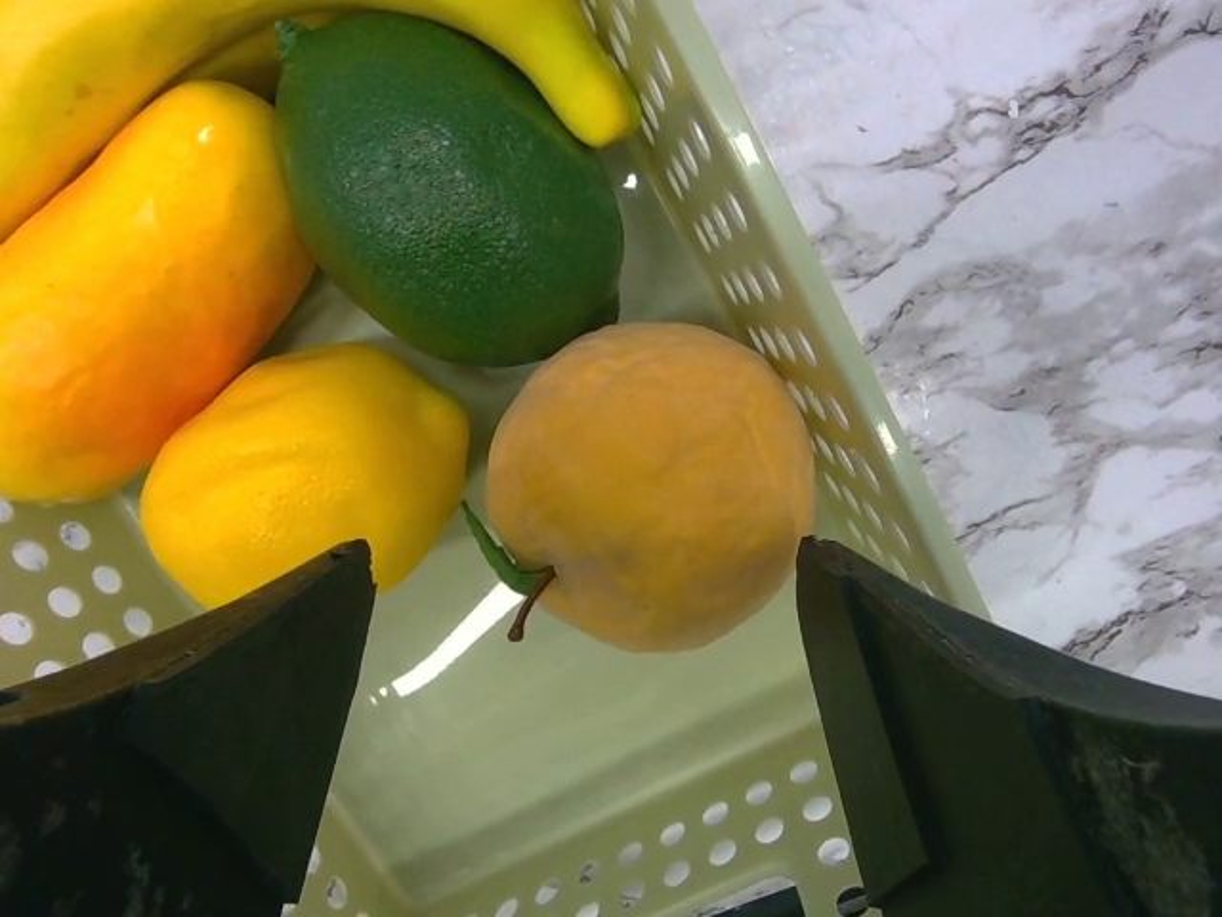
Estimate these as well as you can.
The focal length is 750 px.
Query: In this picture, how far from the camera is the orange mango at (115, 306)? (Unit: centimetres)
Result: Around 16.0 centimetres
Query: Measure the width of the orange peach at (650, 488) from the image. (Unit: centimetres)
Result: Around 6.9 centimetres
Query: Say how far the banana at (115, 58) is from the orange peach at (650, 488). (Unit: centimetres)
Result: Around 13.6 centimetres
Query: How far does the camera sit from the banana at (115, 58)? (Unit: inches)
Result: Around 5.8 inches
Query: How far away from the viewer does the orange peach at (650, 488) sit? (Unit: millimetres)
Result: Around 144 millimetres
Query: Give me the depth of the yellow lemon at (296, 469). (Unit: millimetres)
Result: Around 164 millimetres
